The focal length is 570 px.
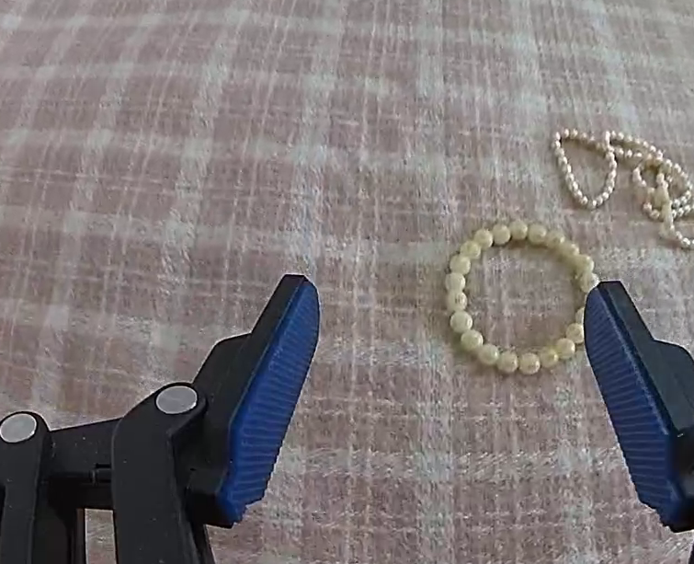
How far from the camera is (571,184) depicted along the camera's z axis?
0.219 meters

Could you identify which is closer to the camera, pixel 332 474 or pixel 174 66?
pixel 332 474

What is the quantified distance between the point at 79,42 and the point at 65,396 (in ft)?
0.573

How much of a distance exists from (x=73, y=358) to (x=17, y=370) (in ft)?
0.085

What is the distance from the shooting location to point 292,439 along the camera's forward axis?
0.185 meters

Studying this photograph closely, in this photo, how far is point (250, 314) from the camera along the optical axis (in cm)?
20.1

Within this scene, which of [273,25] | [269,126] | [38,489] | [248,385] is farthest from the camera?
[273,25]

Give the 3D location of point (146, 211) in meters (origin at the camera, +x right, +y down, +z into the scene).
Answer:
(-0.080, -0.024, 0.215)

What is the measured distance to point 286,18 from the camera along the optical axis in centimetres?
25.8

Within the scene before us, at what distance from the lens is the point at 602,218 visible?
215 mm

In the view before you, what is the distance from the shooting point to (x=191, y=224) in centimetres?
21.4

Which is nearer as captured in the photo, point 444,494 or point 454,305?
point 444,494

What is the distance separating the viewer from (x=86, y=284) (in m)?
0.204

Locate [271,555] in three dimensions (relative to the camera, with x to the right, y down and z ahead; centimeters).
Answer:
(-2.7, 9.0, 17.0)

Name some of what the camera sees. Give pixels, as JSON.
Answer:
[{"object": "pearl necklace", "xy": [638, 176]}, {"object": "cream bead bracelet", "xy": [491, 353]}]

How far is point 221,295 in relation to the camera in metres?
0.204

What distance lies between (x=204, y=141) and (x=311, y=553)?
16.3cm

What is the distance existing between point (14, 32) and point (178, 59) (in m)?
0.111
